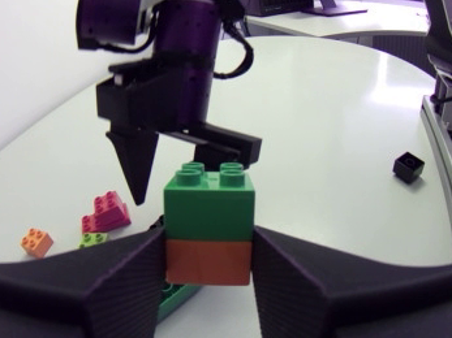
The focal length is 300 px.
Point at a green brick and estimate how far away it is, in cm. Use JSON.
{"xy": [210, 204], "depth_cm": 10.1}
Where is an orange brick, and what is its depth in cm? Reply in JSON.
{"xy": [209, 261], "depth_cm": 10.5}
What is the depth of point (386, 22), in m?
1.037
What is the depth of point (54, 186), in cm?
43.9
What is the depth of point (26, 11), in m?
0.620
